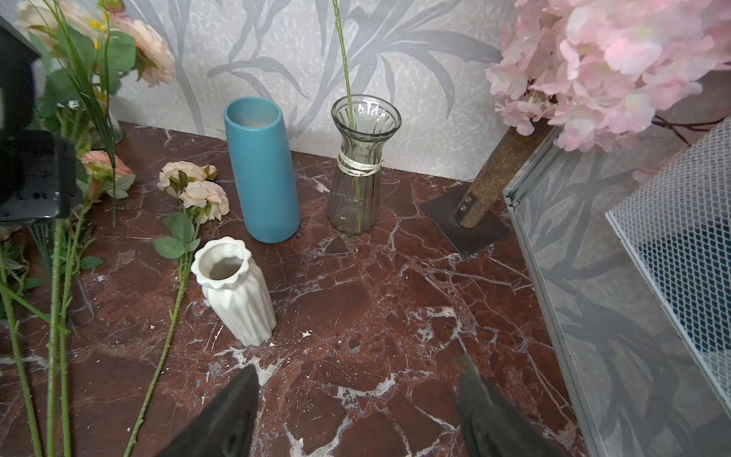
<question>What left/right and up/down correction puts the blue vase @ column 260, row 153 dead ahead of the jaws? Roughly is fine. Use a full sentence.</question>
<answer>Centering the claw on the blue vase @ column 260, row 153 means moving it 13 centimetres left and 2 centimetres up.</answer>
<question>For alignment with the marble @ column 384, row 307, what lateral step should the arm take? Roughly is fine. Use a full sentence.</question>
<answer>Centering the tool tip on the marble @ column 384, row 307 calls for a sideways translation of 4 centimetres right.</answer>
<question>Report the distance the marble @ column 384, row 307 lies ahead of the fingertips along the gripper's heading. Roughly is fine. Use a full sentence.</question>
<answer>The approach depth from the fingertips to the marble @ column 384, row 307 is about 27 centimetres.</answer>
